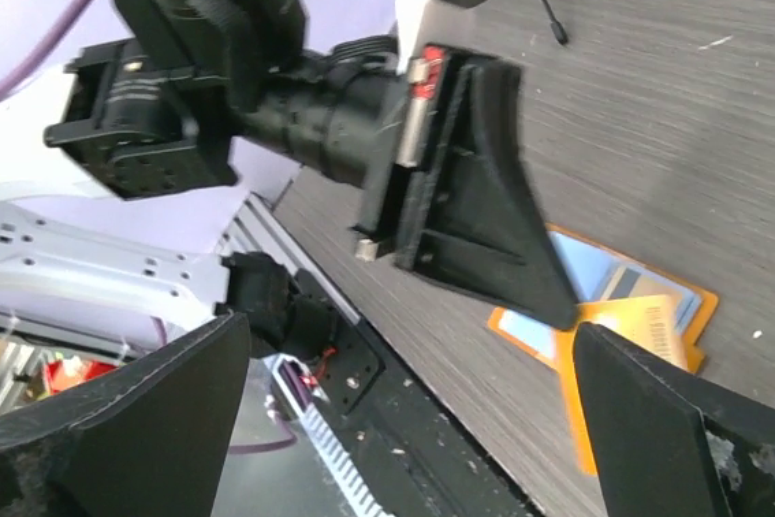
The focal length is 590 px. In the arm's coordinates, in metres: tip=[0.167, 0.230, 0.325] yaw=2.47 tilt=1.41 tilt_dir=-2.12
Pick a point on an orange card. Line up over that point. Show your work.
Orange card: pixel (643, 317)
Spot straight below the gripper: (730, 478)
Gap right in the image ~ 0.019 m, ignoring height (the point only appears left of the landing spot because of the viewpoint)
Gap up in the image ~ 0.043 m
Image right, in the arm's axes = (cos(yaw), sin(yaw)) = (cos(2.47), sin(2.47)) = (-0.783, 0.622)
Image up, in the arm's axes = (-sin(yaw), cos(yaw)) = (-0.622, -0.783)
Move = gap right * image right + gap up * image up = 0.019 * (-0.783, 0.622) + 0.043 * (-0.622, -0.783) = (-0.042, -0.022) m
Target = tip + move = (0.167, 0.230) + (-0.042, -0.022) = (0.125, 0.208) m
Distance to move = sqrt((-0.042)**2 + (-0.022)**2) = 0.047 m
Lined up already (within 0.02 m)? 0.047 >= 0.02, so no
